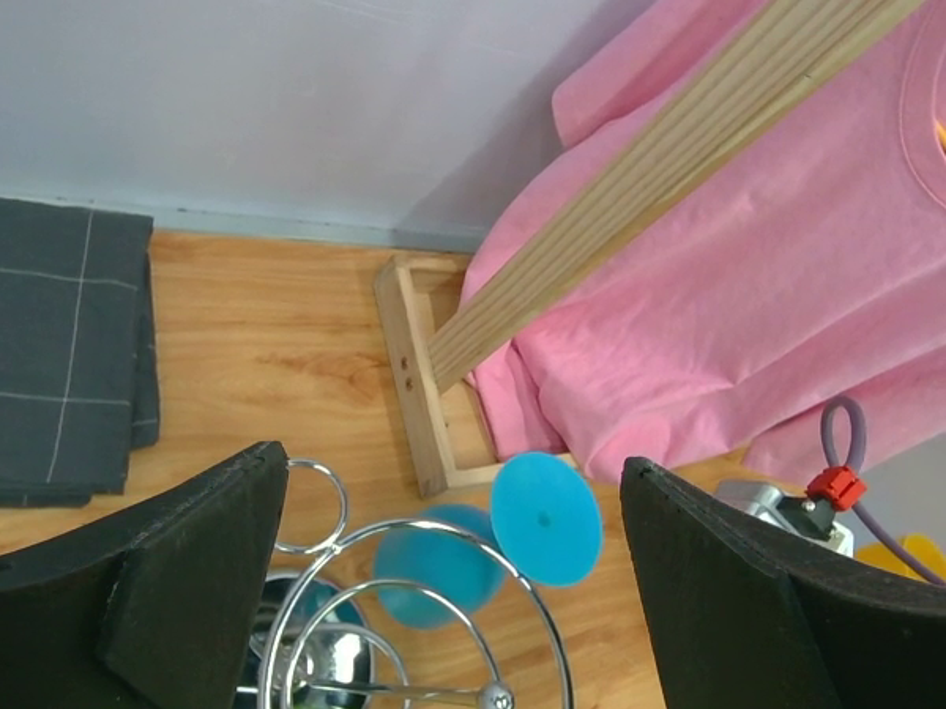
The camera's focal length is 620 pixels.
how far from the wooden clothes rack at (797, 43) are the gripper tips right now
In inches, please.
~10.8 inches.
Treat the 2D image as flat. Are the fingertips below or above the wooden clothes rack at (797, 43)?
Below.
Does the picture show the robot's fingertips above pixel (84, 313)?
No.
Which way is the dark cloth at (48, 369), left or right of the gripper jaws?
Left.
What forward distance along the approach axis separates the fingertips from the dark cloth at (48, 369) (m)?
~0.207 metres.
